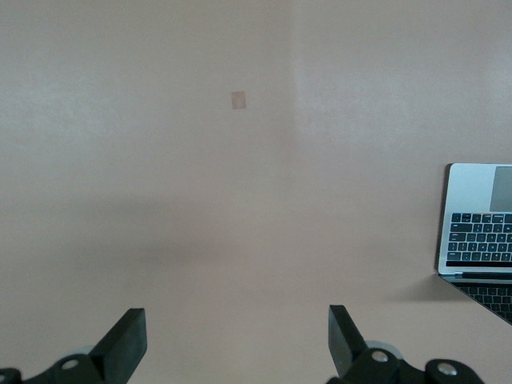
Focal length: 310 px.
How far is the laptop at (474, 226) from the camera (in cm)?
54.4
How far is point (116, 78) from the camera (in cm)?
52.8
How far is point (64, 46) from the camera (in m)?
0.519
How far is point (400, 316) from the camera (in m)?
0.601
